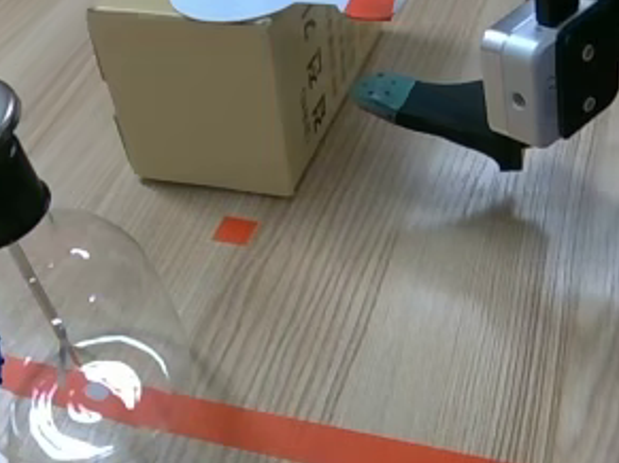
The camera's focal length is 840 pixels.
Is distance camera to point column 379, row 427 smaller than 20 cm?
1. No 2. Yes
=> 1
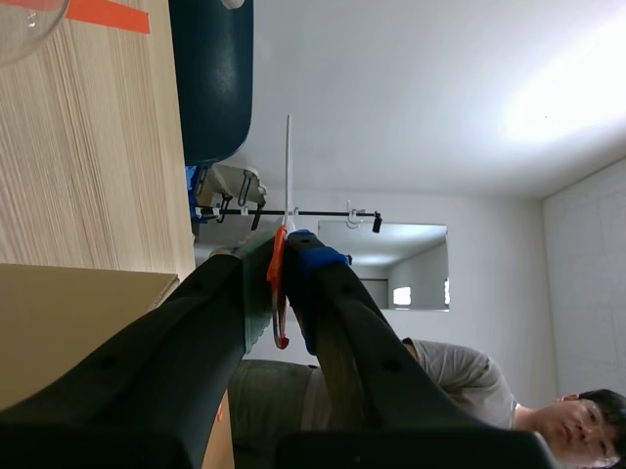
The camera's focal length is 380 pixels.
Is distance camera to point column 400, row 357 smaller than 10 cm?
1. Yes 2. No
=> 1
